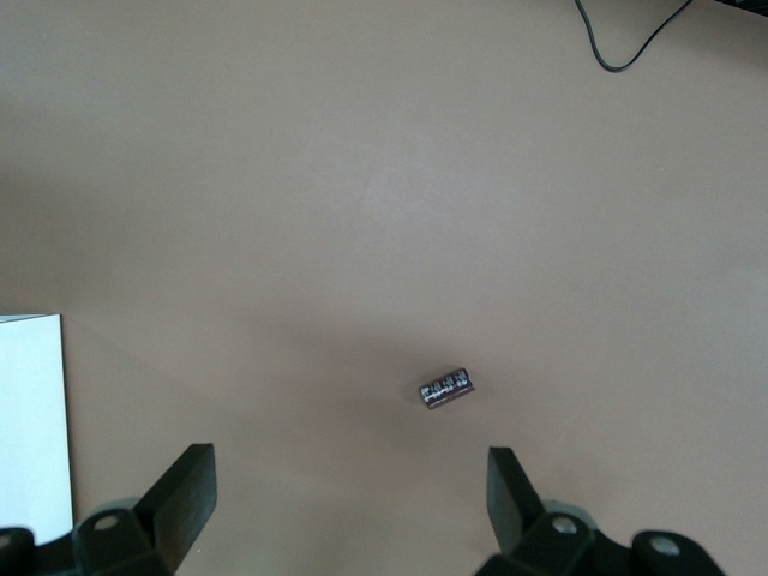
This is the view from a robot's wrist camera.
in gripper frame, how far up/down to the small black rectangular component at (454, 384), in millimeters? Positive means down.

99

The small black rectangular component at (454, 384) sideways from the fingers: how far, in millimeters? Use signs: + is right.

95

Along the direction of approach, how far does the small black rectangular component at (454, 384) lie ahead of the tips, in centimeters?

38.4

